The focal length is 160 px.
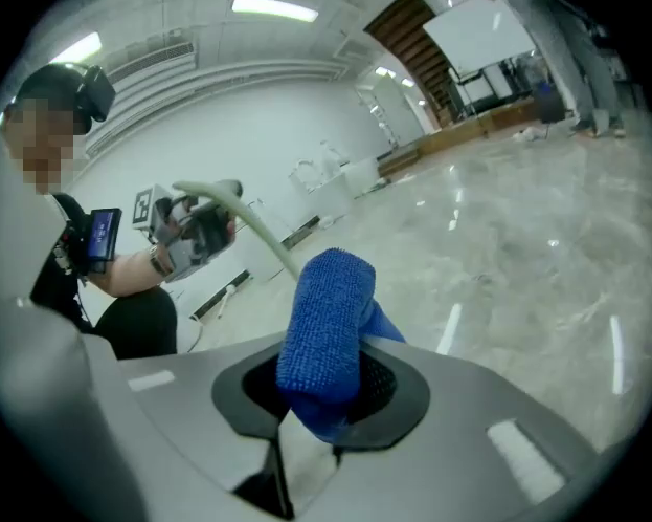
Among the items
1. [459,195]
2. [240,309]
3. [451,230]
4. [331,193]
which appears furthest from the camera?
[331,193]

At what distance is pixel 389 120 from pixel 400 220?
4706 mm

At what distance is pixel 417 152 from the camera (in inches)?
82.47

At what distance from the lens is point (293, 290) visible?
2.570 ft

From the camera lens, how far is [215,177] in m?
1.509

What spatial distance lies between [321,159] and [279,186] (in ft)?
2.986

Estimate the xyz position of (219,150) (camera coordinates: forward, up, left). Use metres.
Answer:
(1.486, 1.366, 1.344)

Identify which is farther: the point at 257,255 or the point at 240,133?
the point at 240,133

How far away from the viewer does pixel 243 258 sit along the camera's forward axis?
107.6 cm

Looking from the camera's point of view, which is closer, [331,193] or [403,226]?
[403,226]

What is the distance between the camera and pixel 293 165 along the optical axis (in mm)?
2044

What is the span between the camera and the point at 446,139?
67.38 inches

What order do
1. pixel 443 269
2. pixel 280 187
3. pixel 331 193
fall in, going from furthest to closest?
pixel 280 187 → pixel 331 193 → pixel 443 269

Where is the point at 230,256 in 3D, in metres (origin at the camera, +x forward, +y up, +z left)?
(1.663, 0.045, 1.100)

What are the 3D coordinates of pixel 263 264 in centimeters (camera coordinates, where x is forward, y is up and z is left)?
(112.5, -3.0, 46.5)

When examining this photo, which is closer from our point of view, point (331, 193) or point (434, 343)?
point (434, 343)

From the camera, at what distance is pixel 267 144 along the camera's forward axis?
181.3 centimetres

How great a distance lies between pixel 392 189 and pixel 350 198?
0.446m

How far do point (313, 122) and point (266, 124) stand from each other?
0.877 meters

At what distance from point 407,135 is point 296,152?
11.267ft

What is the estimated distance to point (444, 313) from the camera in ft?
0.892

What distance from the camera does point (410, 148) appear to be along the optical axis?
7.204ft

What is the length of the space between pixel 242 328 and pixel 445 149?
325.1cm
